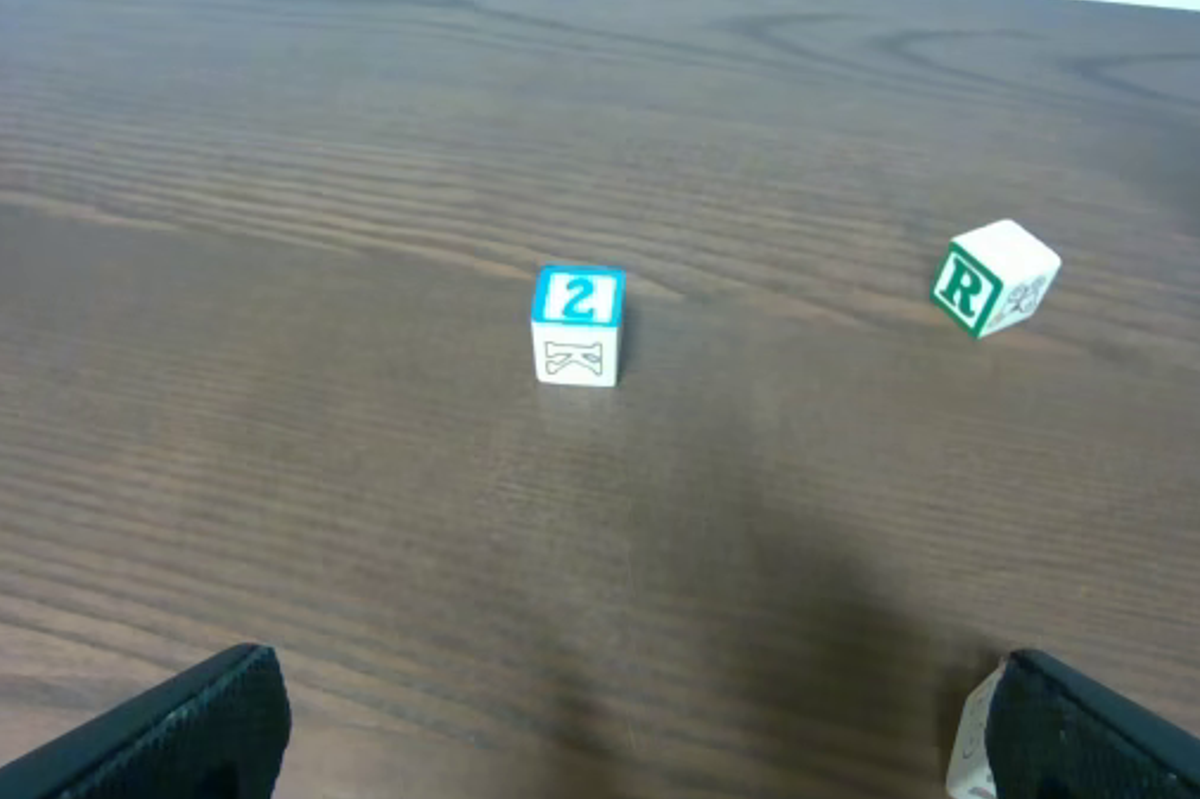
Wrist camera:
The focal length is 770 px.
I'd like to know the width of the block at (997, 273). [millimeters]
43 mm
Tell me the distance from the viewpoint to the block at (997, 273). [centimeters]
28.1 cm
